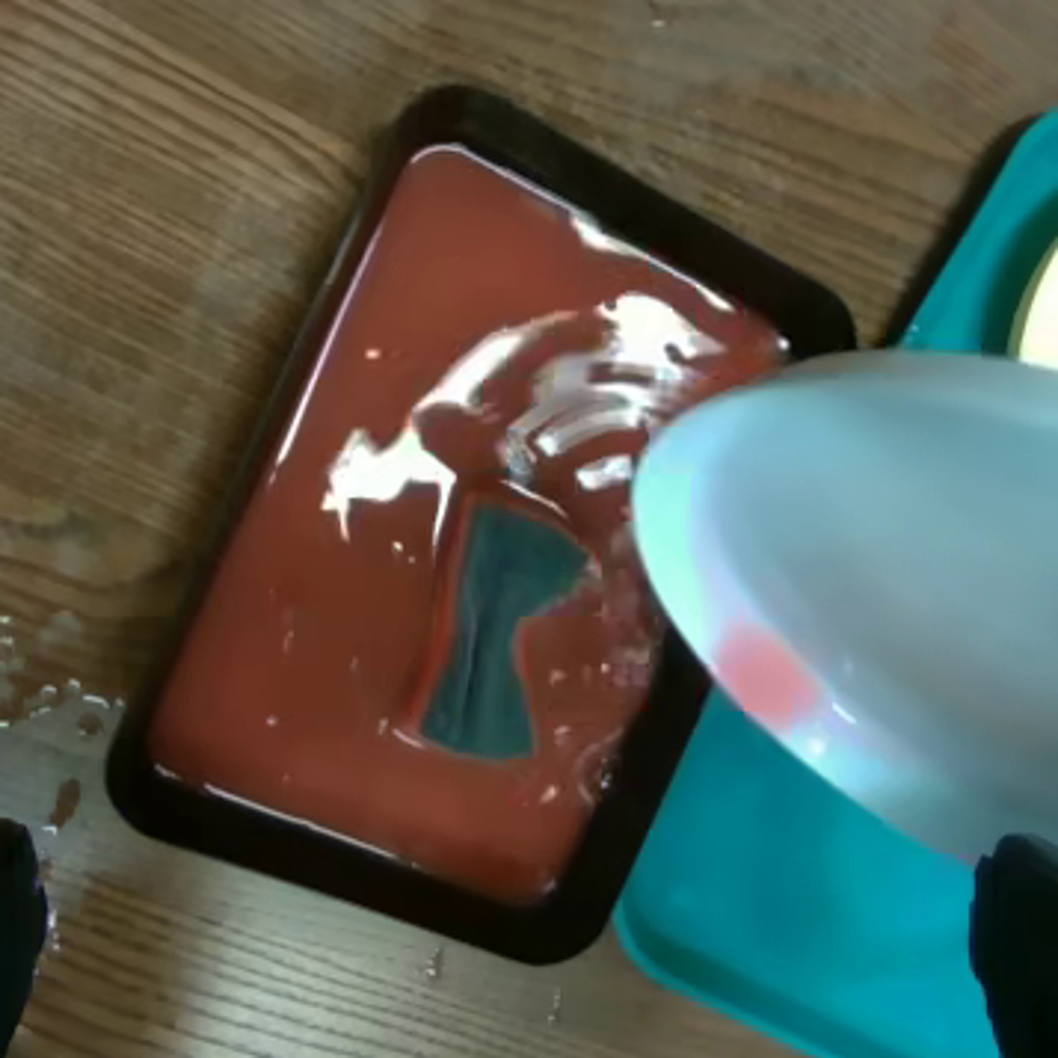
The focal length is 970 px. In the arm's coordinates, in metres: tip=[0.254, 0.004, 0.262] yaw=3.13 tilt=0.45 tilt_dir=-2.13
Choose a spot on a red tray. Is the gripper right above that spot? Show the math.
Red tray: at (327, 620)
Spot straight below the gripper: (333, 574)
Offset right in the image ≈ -0.002 m
Offset up in the image ≈ -0.017 m
Image right, in the arm's axes = (cos(yaw), sin(yaw)) = (cos(3.13), sin(3.13)) = (-1.000, 0.012)
Image up, in the arm's axes = (-sin(yaw), cos(yaw)) = (-0.012, -1.000)
Move = offset right × image right + offset up × image up = -0.002 × (-1.000, 0.012) + (-0.017) × (-0.012, -1.000) = (0.002, 0.017) m
New position = tip + move = (0.254, 0.004) + (0.002, 0.017) = (0.256, 0.021) m
Length of the move = √(0.002² + 0.017²) = 0.017 m
Lined up (within 0.02 m)? 0.017 < 0.02, so yes
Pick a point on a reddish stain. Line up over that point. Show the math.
Reddish stain: at (763, 668)
Spot straight below the gripper: (333, 574)
Offset right in the image ≈ 0.106 m
Offset up in the image ≈ -0.013 m
Image right, in the arm's axes = (cos(yaw), sin(yaw)) = (cos(3.13), sin(3.13)) = (-1.000, 0.012)
Image up, in the arm's axes = (-sin(yaw), cos(yaw)) = (-0.012, -1.000)
Move = offset right × image right + offset up × image up = 0.106 × (-1.000, 0.012) + (-0.013) × (-0.012, -1.000) = (-0.106, 0.014) m
New position = tip + move = (0.254, 0.004) + (-0.106, 0.014) = (0.148, 0.018) m
Length of the move = √((-0.106)² + 0.014²) = 0.107 m
Already lined up (within 0.02 m)? 0.107 ≥ 0.02, so no
